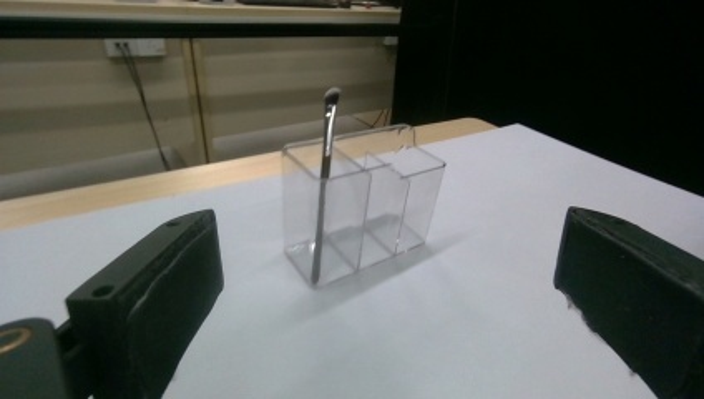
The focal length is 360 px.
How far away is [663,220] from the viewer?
0.422 metres

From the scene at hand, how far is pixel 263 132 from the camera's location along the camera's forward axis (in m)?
1.749

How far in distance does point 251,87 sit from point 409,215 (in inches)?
53.22

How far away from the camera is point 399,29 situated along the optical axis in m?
1.282

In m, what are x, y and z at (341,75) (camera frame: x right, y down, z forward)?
(-0.047, -0.584, 1.706)

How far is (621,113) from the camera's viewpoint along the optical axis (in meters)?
0.945

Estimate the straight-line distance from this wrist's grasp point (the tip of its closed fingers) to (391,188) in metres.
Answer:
0.162

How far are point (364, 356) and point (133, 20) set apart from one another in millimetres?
951

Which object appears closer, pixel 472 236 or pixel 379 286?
pixel 379 286

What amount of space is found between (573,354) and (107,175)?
1.589 m

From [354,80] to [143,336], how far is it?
180.7cm

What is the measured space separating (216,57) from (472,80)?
97.7 centimetres

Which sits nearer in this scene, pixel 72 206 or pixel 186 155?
pixel 72 206

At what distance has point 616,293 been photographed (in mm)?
75

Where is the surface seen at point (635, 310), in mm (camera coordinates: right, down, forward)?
(57, 22, 71)

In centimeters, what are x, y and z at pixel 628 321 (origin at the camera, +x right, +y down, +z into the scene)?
(5.6, 2.5, 7.2)

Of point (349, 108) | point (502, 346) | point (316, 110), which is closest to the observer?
point (502, 346)

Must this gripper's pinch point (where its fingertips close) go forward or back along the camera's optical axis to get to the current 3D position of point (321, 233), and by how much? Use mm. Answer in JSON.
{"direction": "forward", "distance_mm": 142}

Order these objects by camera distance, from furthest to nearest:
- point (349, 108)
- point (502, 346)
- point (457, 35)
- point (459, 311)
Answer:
point (349, 108) > point (457, 35) > point (459, 311) > point (502, 346)

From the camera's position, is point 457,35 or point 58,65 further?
point 457,35

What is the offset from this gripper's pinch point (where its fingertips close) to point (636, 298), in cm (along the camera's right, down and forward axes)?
(4.6, 1.3, -4.2)

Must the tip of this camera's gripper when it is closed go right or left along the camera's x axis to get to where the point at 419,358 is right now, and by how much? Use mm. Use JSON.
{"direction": "right", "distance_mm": 35}

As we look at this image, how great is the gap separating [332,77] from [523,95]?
85.5 centimetres

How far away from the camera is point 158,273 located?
0.065 metres

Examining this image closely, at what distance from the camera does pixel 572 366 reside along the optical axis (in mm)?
245

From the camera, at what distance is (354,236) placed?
277 millimetres

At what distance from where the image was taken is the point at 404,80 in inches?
55.92
